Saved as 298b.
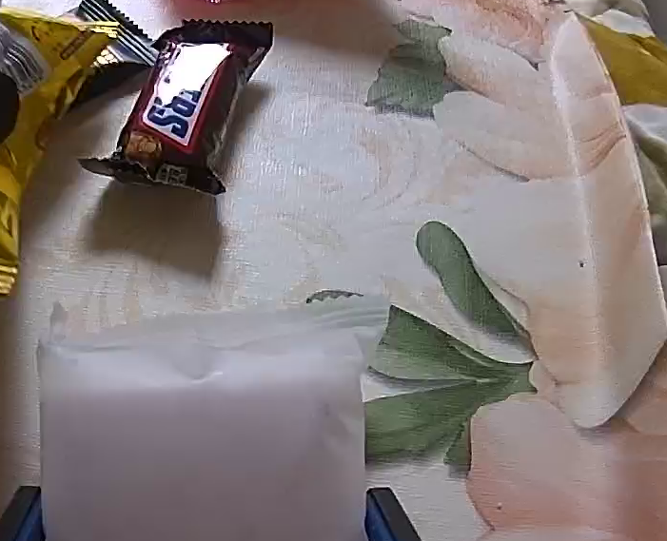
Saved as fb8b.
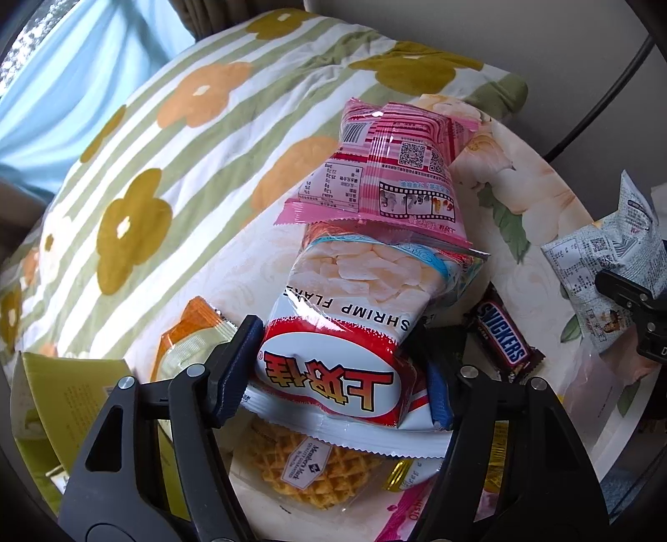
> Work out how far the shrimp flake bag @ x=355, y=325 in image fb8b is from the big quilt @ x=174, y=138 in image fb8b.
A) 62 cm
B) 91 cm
A) 62 cm
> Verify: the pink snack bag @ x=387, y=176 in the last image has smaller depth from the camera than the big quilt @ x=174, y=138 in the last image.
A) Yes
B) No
A) Yes
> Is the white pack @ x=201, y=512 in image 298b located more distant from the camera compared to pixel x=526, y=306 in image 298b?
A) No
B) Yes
A) No
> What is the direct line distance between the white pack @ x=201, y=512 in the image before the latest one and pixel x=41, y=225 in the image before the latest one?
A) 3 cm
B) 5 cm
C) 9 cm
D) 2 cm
C) 9 cm
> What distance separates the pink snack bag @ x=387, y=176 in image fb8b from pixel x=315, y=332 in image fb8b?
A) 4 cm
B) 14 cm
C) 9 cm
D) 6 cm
C) 9 cm
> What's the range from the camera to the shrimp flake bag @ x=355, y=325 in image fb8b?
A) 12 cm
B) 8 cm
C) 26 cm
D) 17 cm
B) 8 cm
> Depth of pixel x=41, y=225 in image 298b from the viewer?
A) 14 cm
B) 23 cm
A) 14 cm
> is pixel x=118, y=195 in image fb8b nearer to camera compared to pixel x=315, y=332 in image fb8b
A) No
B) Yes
A) No
